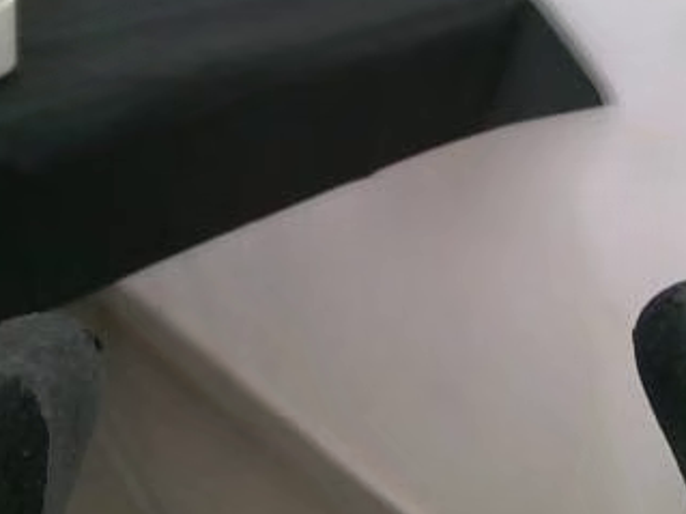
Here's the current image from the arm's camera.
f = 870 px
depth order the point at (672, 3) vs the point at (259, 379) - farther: the point at (259, 379)
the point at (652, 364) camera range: 98 millimetres
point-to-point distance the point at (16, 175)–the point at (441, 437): 548 millimetres
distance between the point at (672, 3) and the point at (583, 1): 58 millimetres
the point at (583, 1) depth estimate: 590 millimetres
